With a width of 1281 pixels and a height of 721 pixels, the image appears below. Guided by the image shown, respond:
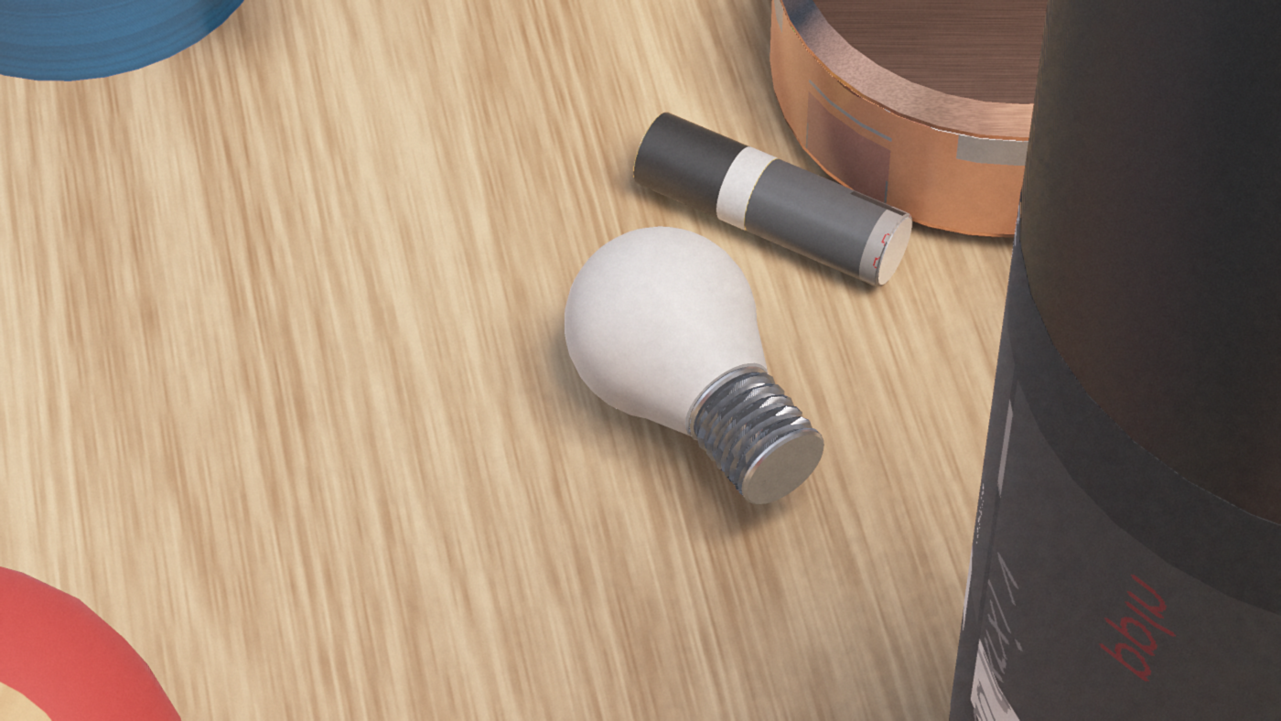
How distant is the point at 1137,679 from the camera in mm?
363

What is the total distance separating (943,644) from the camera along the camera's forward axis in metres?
0.50

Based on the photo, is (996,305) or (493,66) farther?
(493,66)

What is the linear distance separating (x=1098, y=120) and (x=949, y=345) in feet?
0.75

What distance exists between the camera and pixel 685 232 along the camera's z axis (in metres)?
0.52

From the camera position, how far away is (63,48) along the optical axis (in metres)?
0.57

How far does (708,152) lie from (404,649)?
0.11 metres

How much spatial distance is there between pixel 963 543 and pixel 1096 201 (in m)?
0.20

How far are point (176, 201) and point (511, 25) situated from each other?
0.07 metres

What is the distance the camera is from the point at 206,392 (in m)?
0.53

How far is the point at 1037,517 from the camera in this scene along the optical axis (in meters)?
0.36

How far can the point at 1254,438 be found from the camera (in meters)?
0.32

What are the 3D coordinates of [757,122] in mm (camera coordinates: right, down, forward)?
(22, -45, 570)

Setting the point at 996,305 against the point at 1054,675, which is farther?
the point at 996,305

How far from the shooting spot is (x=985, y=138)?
527mm

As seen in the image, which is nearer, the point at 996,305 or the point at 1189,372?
the point at 1189,372

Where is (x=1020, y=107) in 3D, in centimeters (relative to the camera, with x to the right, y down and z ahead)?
(6.6, -4.4, 52.5)

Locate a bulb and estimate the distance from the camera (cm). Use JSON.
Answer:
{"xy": [688, 356], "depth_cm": 50.4}
